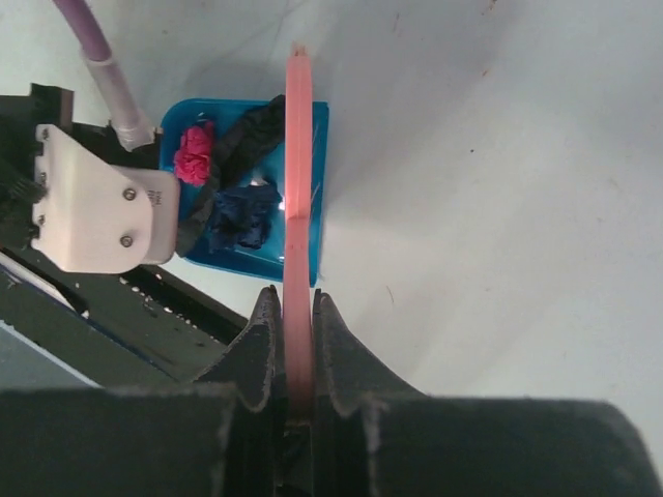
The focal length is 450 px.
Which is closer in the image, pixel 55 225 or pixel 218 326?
pixel 55 225

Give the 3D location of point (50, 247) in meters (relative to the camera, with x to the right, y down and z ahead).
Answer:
(-0.124, 0.000, 0.189)

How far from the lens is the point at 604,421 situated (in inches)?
1.42

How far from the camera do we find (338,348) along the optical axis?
97 mm

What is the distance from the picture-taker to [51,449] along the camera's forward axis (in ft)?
0.102

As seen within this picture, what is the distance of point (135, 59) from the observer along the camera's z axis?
304 millimetres

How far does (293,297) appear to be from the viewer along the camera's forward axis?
112 mm

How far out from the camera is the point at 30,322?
40.3 centimetres

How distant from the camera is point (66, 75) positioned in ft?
1.052

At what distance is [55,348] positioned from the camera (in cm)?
40.5

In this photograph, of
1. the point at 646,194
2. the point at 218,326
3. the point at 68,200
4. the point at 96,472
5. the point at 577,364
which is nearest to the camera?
the point at 96,472

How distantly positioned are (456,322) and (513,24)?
7.28 inches

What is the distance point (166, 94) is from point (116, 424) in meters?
0.317

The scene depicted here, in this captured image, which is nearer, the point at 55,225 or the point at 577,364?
the point at 55,225

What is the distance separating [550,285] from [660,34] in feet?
0.478

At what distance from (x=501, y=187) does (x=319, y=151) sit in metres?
0.115

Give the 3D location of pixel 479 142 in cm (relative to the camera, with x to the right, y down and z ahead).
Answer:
(8.8, -6.3, 27.2)

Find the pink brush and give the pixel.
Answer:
(296,155)
